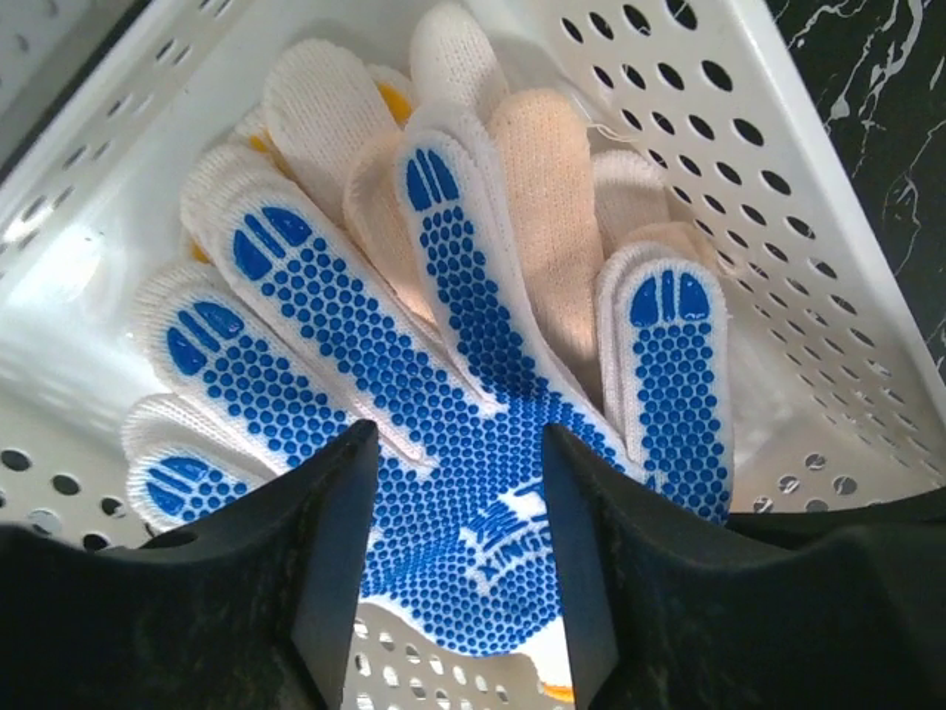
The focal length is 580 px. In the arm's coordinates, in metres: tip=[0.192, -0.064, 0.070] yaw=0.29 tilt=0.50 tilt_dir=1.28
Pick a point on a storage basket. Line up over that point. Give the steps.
Storage basket: at (695, 82)
Where the gripper would land: (441, 399)
Offset right in the picture ≈ 0.051 m
Offset up in the picture ≈ 0.081 m
Picture right, in the arm's axes = (cos(yaw), sin(yaw)) = (cos(0.29), sin(0.29)) = (0.958, 0.286)
Picture up, in the arm's axes = (-sin(yaw), cos(yaw)) = (-0.286, 0.958)
Move = offset right · picture right + offset up · picture up = 0.051 · (0.958, 0.286) + 0.081 · (-0.286, 0.958) = (0.026, 0.092) m
New position = tip + move = (0.192, -0.064) + (0.026, 0.092) = (0.218, 0.028) m
Distance to move = √(0.026² + 0.092²) = 0.096 m
Lined up already (within 0.02 m)? 0.096 ≥ 0.02, so no
